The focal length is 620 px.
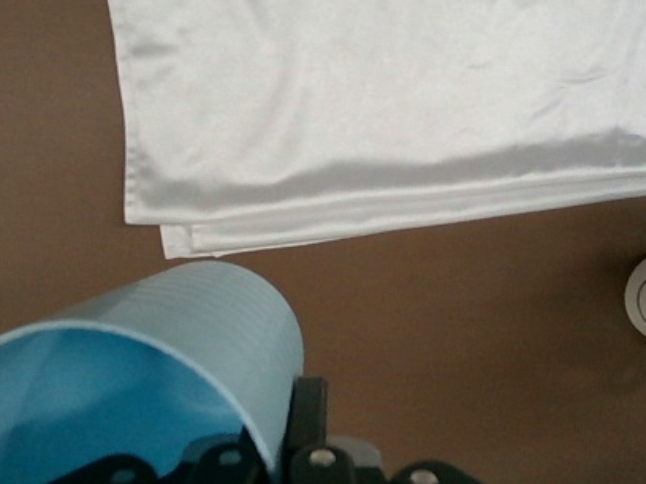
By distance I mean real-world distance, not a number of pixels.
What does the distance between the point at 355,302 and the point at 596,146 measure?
0.838ft

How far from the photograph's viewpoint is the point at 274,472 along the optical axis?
123 mm

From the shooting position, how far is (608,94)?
1.726 ft

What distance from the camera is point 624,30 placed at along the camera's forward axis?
51.7 centimetres

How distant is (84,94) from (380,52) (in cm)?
26.4

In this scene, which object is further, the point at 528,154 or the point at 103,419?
the point at 528,154

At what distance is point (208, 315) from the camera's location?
0.137 meters

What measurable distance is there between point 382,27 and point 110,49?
24.0cm

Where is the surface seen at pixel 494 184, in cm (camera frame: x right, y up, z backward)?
(15.2, 5.1, -53.8)

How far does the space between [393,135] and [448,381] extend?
23.5 centimetres

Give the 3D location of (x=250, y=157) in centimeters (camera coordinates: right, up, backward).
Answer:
(-6.3, 7.5, -53.9)

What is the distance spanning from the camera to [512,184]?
53.8 cm

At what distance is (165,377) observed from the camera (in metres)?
0.203

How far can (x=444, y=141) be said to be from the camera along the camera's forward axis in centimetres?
53.4

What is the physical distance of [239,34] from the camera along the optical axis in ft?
1.716

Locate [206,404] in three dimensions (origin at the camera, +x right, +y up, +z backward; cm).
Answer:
(-3.8, -5.3, -20.8)

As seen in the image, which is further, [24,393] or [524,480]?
[524,480]

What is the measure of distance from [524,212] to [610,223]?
0.262 feet

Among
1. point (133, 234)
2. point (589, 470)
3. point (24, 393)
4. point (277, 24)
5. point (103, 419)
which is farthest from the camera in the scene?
point (589, 470)

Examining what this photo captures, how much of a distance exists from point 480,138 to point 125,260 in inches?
13.28

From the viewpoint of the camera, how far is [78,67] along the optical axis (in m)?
0.532

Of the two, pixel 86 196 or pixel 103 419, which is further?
pixel 86 196

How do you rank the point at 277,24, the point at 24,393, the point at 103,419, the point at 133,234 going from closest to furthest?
the point at 24,393, the point at 103,419, the point at 277,24, the point at 133,234
